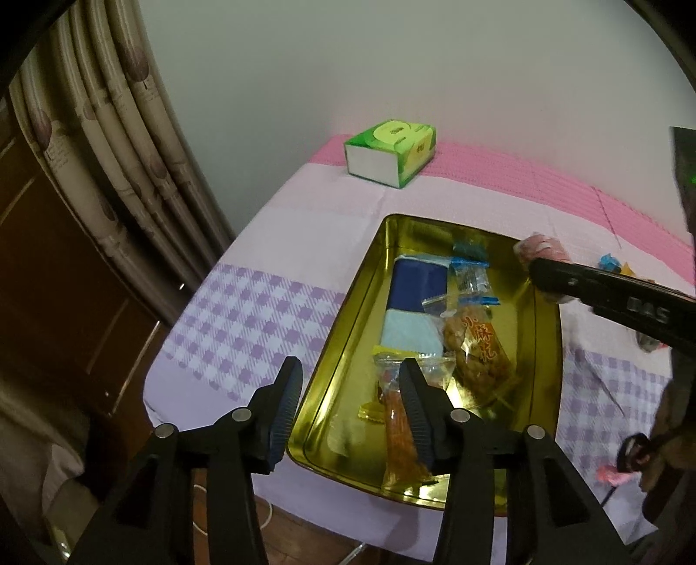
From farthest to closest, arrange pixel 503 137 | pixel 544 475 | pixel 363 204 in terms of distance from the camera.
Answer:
pixel 503 137
pixel 363 204
pixel 544 475

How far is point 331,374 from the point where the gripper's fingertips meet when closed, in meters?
0.078

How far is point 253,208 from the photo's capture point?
2.732 feet

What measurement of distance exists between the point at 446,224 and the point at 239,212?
83.0 centimetres

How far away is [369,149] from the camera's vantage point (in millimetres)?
341

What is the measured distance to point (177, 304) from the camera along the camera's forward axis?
847mm

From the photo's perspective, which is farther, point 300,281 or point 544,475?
point 300,281

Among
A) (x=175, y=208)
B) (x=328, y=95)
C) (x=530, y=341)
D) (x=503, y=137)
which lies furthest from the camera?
(x=175, y=208)

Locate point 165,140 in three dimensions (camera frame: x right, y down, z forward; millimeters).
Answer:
(-565, -474, 575)

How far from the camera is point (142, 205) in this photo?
58.5 cm

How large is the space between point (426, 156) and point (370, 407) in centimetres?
38.1

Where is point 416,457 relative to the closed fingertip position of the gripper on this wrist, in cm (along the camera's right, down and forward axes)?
(4.6, 7.6, 2.3)

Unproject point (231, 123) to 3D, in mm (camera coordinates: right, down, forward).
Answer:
(-314, -458, 559)

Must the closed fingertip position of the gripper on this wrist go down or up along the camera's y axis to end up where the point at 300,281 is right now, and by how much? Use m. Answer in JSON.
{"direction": "up", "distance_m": 0.049}

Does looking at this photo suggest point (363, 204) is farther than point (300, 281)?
Yes

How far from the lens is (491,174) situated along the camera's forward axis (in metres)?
0.372

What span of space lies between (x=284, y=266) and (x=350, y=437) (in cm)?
19.6

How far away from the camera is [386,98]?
411mm

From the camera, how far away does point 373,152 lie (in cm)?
34.0

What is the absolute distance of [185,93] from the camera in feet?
1.598

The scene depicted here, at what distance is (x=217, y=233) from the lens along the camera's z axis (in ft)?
2.991

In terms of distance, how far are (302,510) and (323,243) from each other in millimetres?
277

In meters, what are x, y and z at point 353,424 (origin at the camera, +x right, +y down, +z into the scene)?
(0.004, 0.102, 0.193)

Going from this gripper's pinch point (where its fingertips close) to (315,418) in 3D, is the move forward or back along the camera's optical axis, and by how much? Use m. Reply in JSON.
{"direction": "forward", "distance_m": 0.058}

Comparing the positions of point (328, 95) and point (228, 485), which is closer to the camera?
point (228, 485)

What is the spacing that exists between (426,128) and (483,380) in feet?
1.252

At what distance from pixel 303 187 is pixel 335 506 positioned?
1.349 ft
